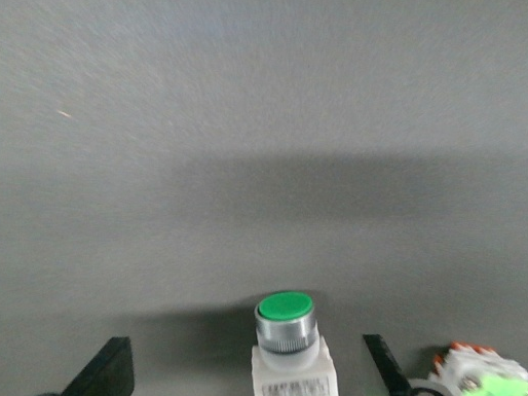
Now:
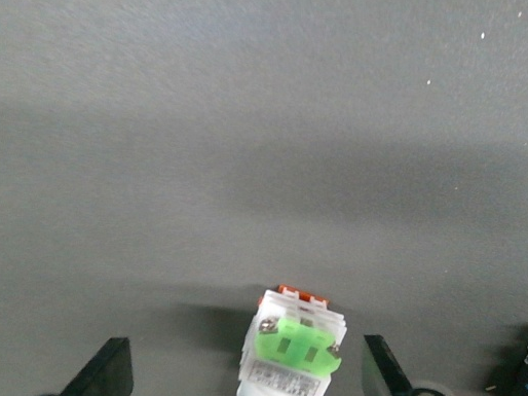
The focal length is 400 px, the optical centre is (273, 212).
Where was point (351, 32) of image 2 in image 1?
[507, 129]
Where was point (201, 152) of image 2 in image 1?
[385, 241]
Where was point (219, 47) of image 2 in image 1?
[400, 153]
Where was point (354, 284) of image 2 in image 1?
[515, 332]
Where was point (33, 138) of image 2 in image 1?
[234, 249]
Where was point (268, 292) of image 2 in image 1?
[453, 352]
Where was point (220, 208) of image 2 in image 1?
[401, 285]
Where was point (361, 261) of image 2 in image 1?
[520, 312]
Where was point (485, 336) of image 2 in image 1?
out of view
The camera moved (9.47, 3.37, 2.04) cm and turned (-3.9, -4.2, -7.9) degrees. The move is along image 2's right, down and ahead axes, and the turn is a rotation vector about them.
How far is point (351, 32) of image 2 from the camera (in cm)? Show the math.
In image 1: (507, 129)
Lens distortion: small
Without the rotation = (507, 129) rotated by (3.9, 4.2, 7.9) degrees = (564, 133)
Disparity in x = 564 - 351 = 213 px
Pixels from centre = 564 - 273 = 291 px
Depth = (focal length × move right - pixels from centre × move ahead) / disparity = (400 × 9.47 - 291 × 2.04) / 213 = (3788 - 593.64) / 213 = 3194.36 / 213 = 15.0 cm
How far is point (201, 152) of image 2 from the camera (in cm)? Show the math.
In image 1: (385, 241)
Lens distortion: small
Without the rotation = (385, 241) rotated by (3.9, 4.2, 7.9) degrees = (413, 232)
Disparity in x = 413 - 201 = 212 px
Pixels from centre = 413 - 273 = 140 px
Depth = (focal length × move right - pixels from centre × move ahead) / disparity = (400 × 9.47 - 140 × 2.04) / 212 = (3788 - 285.6) / 212 = 3502.4 / 212 = 16.5 cm
